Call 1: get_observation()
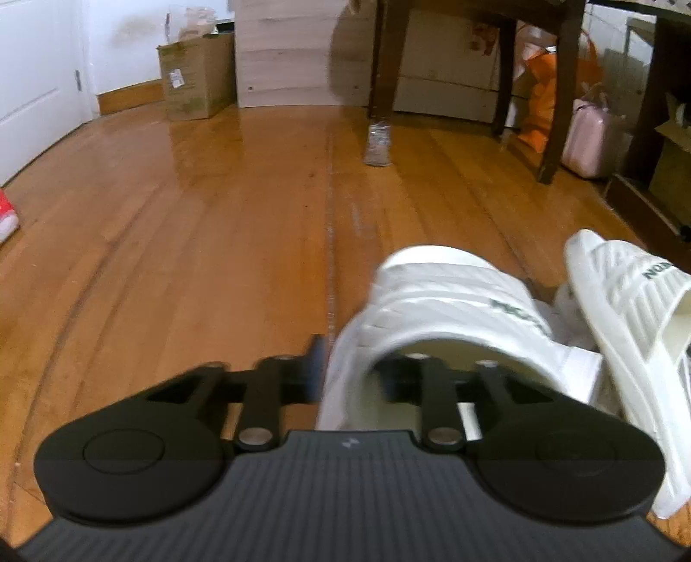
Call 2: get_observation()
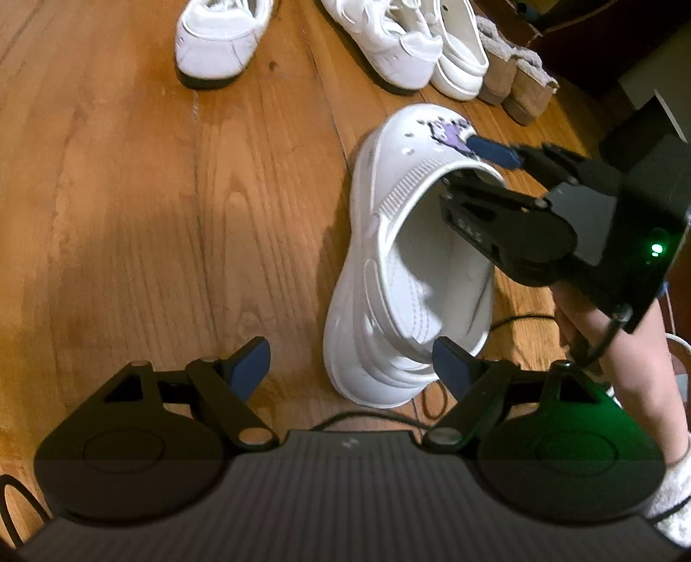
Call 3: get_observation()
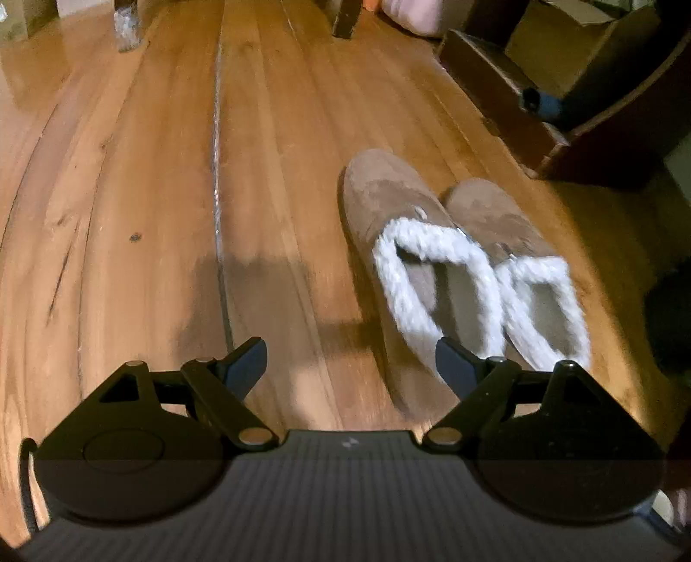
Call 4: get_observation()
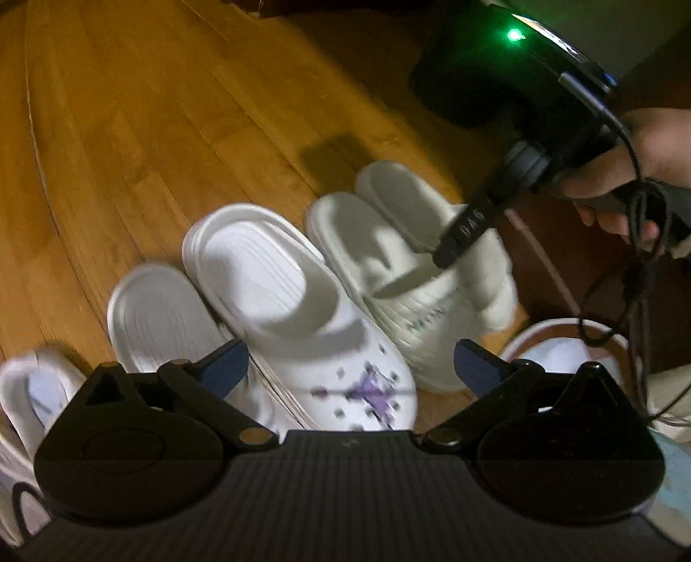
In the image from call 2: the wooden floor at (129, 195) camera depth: 20.4 centimetres
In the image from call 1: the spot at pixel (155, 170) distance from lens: 57.3 centimetres
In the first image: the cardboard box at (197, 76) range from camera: 76.9 centimetres
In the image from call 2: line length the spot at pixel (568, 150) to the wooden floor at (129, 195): 33.6 centimetres
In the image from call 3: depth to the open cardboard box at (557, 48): 37.0 centimetres
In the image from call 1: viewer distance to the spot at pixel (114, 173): 57.0 centimetres
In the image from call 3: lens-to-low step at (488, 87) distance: 45.6 centimetres
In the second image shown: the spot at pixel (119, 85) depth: 21.9 centimetres
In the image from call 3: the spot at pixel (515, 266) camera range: 23.1 centimetres
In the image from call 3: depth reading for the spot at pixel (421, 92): 49.4 centimetres
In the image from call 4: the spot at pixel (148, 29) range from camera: 36.7 centimetres
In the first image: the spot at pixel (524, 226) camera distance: 49.1 centimetres
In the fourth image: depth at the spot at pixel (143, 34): 36.0 centimetres
